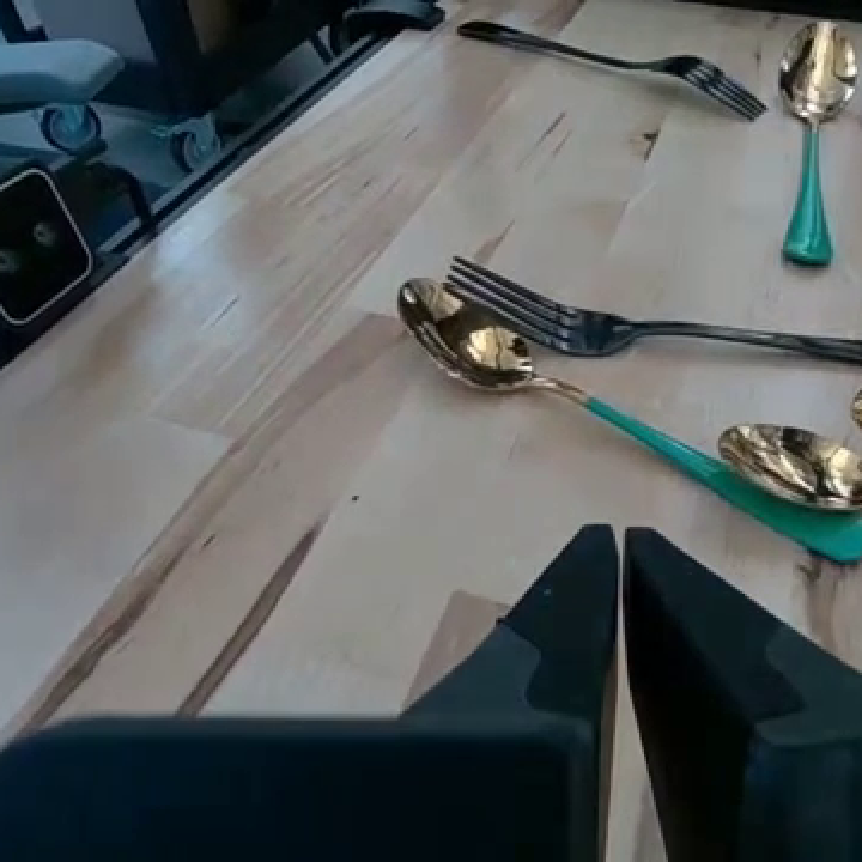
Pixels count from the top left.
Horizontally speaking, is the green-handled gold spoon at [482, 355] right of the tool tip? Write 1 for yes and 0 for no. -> 0
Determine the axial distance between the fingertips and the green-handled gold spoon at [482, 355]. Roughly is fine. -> 0.16 m.
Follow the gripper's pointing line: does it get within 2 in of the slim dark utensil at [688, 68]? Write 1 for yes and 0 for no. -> 0
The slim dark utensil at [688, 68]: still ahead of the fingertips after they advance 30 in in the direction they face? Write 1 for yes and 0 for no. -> 0
